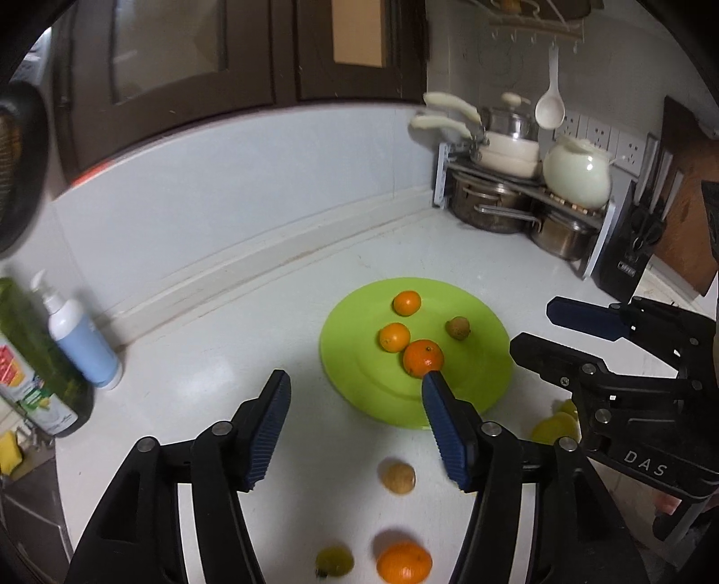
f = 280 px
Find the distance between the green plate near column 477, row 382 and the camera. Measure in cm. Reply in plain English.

The green plate near column 477, row 382 sits about 26.3 cm away.

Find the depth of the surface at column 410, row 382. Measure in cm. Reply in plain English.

The depth is 27.5 cm.

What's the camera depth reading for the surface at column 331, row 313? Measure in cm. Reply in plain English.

Depth: 33.3 cm.

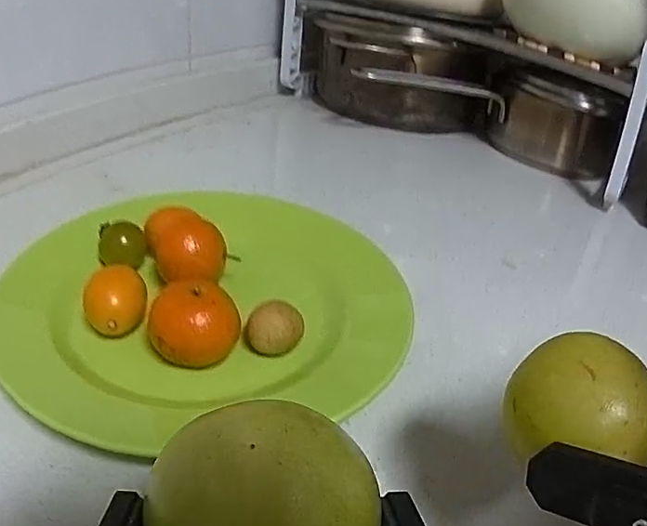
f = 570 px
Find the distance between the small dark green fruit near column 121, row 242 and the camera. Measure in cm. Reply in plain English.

The small dark green fruit near column 121, row 242 sits about 30.7 cm away.

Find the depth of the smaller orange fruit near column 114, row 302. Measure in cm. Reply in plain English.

The depth is 25.6 cm.

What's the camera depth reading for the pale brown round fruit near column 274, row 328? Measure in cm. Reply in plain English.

Depth: 26.1 cm.

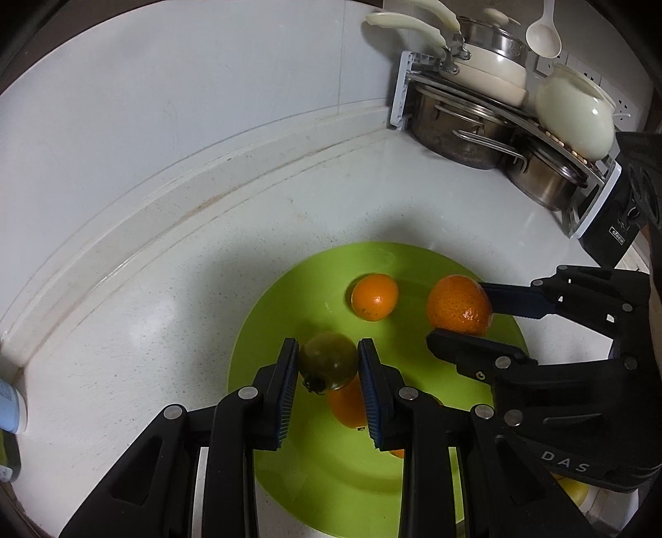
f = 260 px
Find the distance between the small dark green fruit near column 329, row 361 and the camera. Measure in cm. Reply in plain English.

The small dark green fruit near column 329, row 361 sits about 10.2 cm away.

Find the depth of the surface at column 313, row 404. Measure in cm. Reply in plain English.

The depth is 14.7 cm.

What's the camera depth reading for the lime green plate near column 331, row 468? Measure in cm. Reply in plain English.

Depth: 12.2 cm.

